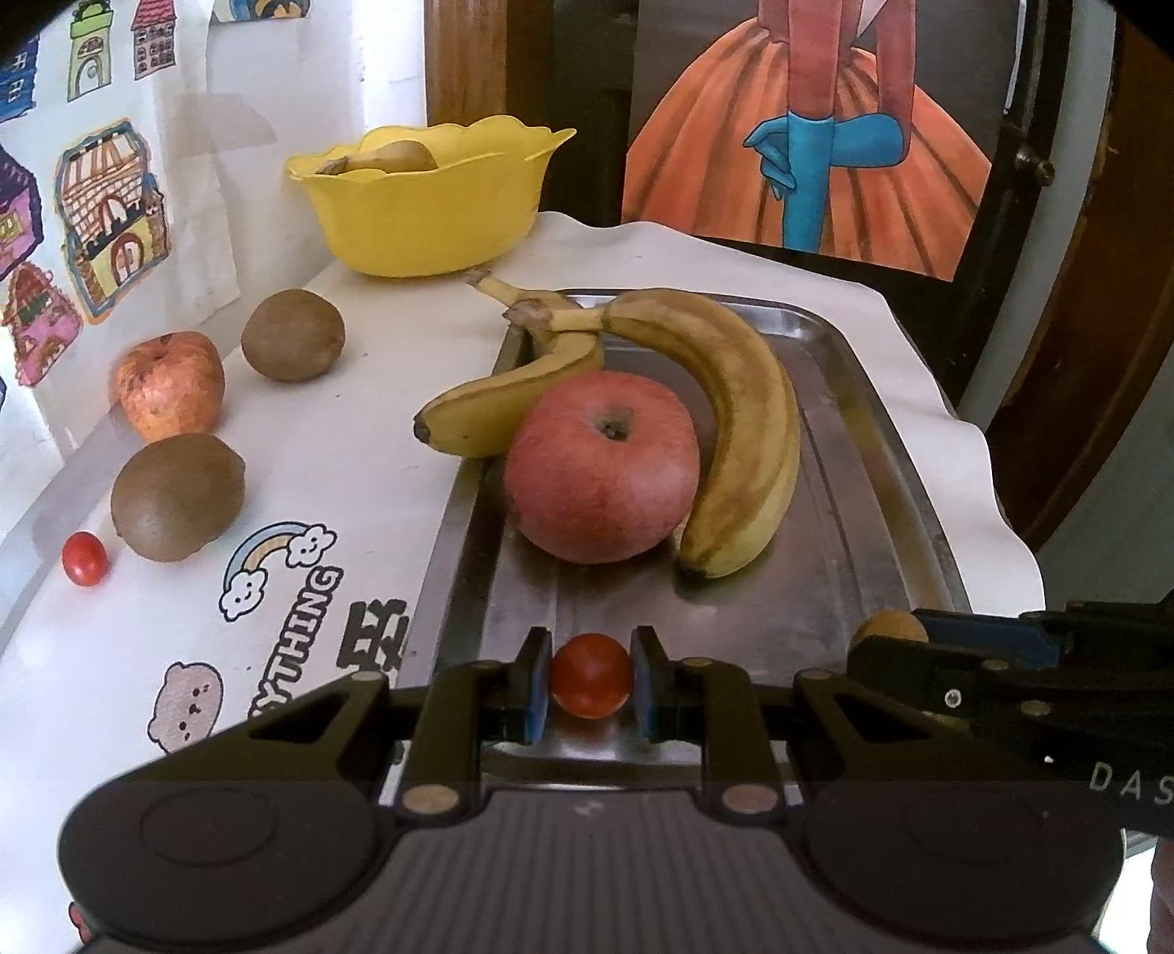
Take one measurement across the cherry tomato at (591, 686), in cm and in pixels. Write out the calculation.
True span ≈ 2.4 cm
Opposite edges: (591, 633), (591, 720)
Span in the image = 720 - 633 = 87 px
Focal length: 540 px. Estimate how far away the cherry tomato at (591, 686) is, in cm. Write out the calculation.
Distance = focal length · true span / span in the image = 540 · 2.4 / 87 = 14.9 cm
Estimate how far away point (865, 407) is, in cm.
26.2
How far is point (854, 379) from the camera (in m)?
0.277
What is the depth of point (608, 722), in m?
0.162
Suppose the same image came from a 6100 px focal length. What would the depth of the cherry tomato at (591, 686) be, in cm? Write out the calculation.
Distance = focal length · true span / span in the image = 6100 · 2.4 / 87 = 168.3 cm
